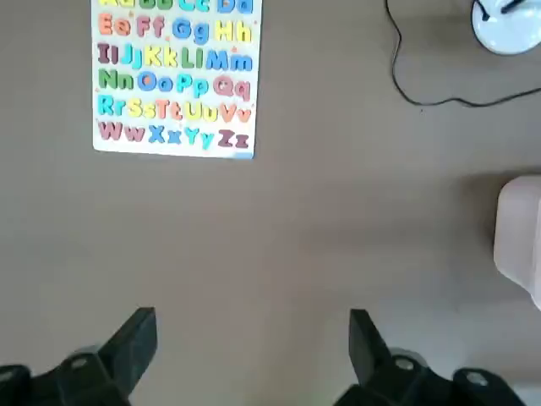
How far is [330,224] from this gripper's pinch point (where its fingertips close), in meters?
0.492

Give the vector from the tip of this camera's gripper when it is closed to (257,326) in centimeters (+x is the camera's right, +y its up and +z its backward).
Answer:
(-2.1, -19.1, -51.4)

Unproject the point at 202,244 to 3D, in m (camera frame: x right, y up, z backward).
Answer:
(-0.136, -0.071, -0.643)

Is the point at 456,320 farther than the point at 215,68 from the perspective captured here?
Yes

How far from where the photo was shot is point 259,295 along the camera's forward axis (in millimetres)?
658

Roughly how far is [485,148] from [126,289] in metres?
0.747

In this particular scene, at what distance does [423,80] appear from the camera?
1.924ft

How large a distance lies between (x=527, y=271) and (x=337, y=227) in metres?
0.306

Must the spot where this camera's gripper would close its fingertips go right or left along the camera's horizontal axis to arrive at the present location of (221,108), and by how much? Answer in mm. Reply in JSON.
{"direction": "left", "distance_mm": 85}

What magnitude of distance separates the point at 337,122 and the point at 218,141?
0.223m

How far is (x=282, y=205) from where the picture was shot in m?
0.628

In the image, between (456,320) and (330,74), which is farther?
(456,320)

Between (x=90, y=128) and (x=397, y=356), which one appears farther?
(x=90, y=128)

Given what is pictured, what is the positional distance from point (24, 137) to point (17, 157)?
0.138 ft

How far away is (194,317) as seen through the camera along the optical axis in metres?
0.669

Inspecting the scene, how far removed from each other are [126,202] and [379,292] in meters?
0.528

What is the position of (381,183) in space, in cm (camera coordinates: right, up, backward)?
(20.7, 4.5, -61.7)

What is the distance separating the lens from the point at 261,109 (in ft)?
1.967

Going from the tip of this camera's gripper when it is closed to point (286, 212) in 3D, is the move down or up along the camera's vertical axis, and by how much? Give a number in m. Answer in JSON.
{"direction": "up", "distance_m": 0.041}

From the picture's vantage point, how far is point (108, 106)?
1.979ft

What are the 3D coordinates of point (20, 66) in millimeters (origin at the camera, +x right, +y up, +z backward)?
(-459, 258, -594)

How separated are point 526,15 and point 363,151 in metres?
0.346

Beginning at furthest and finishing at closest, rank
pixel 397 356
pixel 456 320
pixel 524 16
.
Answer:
1. pixel 456 320
2. pixel 524 16
3. pixel 397 356

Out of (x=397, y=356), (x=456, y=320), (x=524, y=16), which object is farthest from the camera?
(x=456, y=320)

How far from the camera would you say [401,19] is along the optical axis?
571 millimetres

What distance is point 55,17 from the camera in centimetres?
57.9

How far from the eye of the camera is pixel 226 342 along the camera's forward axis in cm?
67.7
